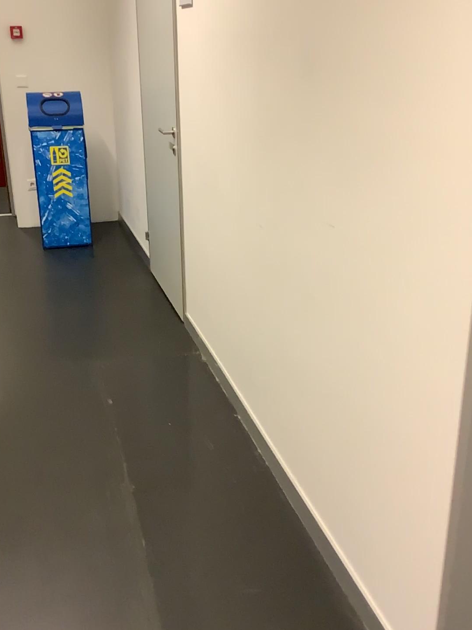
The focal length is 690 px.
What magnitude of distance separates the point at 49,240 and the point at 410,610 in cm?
384

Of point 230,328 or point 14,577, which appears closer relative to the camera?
point 14,577

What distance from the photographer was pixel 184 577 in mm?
2024

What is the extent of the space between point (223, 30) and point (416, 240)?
55.4 inches

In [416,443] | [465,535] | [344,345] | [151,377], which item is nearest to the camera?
[465,535]

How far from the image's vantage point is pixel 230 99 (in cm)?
247

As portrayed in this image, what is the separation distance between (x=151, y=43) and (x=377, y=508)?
9.30 feet

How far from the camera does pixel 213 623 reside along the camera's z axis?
1867mm

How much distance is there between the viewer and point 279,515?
7.45ft

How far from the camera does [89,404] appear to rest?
293 centimetres

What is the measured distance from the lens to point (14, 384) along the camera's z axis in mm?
3072

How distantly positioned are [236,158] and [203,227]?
0.59m

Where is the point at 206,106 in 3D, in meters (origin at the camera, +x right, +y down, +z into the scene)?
(-0.12, -0.84, 2.76)

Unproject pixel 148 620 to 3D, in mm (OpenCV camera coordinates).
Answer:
(-233, 805, 1871)

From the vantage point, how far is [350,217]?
1.67 m

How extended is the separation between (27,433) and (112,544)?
2.48 ft

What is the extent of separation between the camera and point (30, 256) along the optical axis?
4827 millimetres

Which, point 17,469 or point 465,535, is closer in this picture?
point 465,535

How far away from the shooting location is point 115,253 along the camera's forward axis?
15.9 ft

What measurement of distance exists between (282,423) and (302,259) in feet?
2.07

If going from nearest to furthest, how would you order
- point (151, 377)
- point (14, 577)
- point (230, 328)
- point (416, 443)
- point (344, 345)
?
point (416, 443), point (344, 345), point (14, 577), point (230, 328), point (151, 377)

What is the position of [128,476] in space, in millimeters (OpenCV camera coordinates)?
(-379, 567, 2467)

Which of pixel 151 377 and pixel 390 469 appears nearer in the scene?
pixel 390 469
